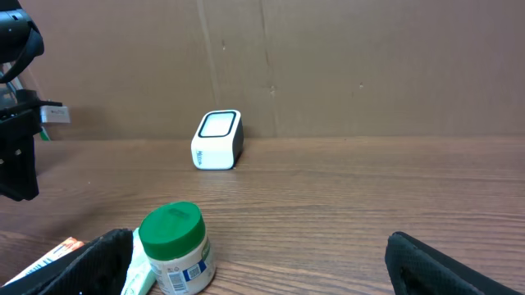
The jar is located 0.199 meters from the end effector's fingertips.
